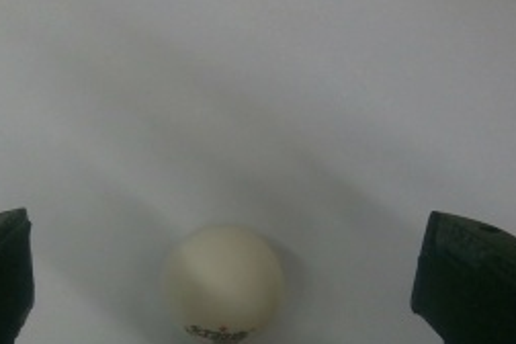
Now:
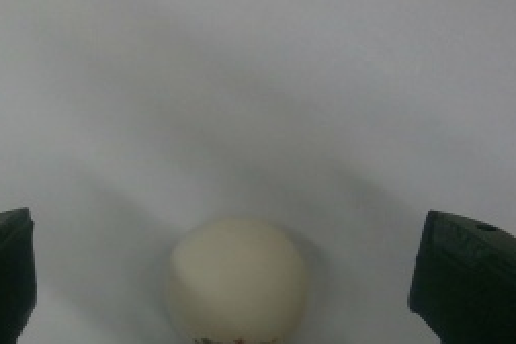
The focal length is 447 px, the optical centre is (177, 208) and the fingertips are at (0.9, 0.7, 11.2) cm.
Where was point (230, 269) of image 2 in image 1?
[218, 267]
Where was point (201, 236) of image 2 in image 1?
[196, 240]
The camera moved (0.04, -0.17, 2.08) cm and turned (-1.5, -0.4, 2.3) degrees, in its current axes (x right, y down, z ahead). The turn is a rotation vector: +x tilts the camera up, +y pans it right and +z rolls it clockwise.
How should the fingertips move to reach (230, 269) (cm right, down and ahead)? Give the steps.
Match in image 1: (218, 267)
Lens distortion: small
Corrected for the turn = (218, 267) rotated by (1.5, 0.4, -2.3) degrees = (223, 253)
Parallax in y = 253 − 269 = -16 px
Pixels from centre = 253 − 208 = 45 px
Depth = (focal length × move down − pixels from centre × move ahead) / parallax = (447 × (-0.17) − 45 × 2.08) / (-16) = (-75.99 − 93.6) / (-16) = -169.59 / (-16) = 10.6 cm
Right of the camera = (x − centre x) × depth / focal length = (230 − 177) × 10.6 / 447 = 1.3 cm
Down from the camera = (y − centre y) × depth / focal length = (269 − 208) × 10.6 / 447 = 1.4 cm
From the fingertips = (right, down, depth) − fingertips = (1.3, 1.4, 10.6) − (0.9, 0.7, 11.2) = (0.4, 0.7, -0.6) cm
Between the fingers? yes
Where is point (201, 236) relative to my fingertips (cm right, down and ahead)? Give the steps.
Match in image 1: (196, 240)
Lens distortion: small
Corrected for the turn = (196, 240) rotated by (1.5, 0.4, -2.3) degrees = (200, 227)
Parallax in y = 227 − 236 = -9 px, too small to triangulate
Estimated depth ≈ 12.0 cm
Right of the camera = (x − centre x) × depth / focal length = (201 − 177) × 12.0 / 447 = 0.6 cm
Down from the camera = (y − centre y) × depth / focal length = (236 − 208) × 12.0 / 447 = 0.8 cm
From the fingertips = (right, down, depth) − fingertips = (0.6, 0.8, 12.0) − (0.9, 0.7, 11.2) = (-0.3, 0.1, 0.8) cm
Between the fingers? maybe
